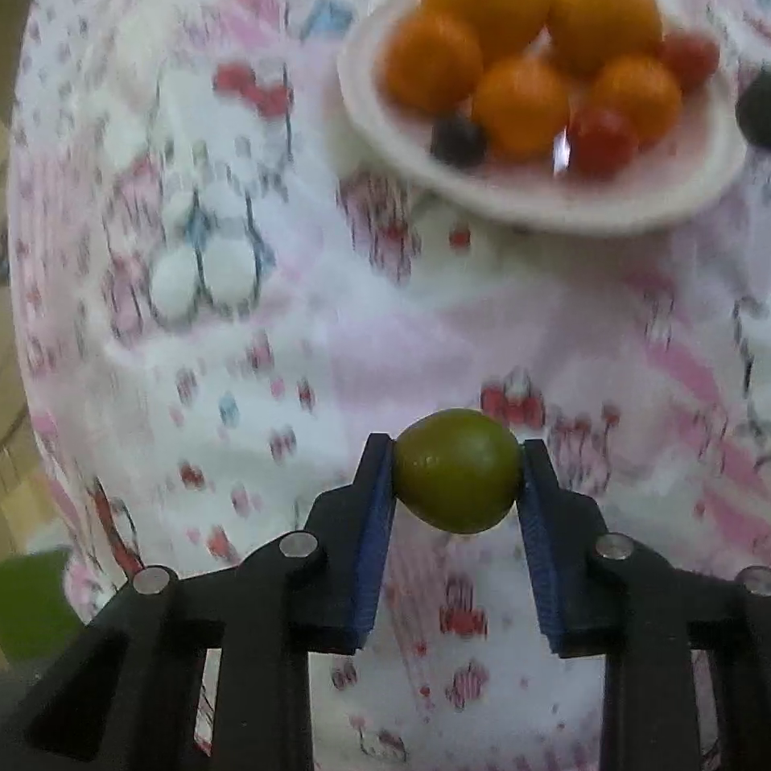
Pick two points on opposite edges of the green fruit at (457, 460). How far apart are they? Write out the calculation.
Real size ≈ 2.9 cm
Edge pixels: (455, 532), (460, 409)
Size in the image = sqrt((460 - 455)^2 + (532 - 409)^2) = 123 px
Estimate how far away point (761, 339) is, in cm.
18.6
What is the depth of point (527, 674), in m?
0.13
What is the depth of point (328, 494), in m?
0.10
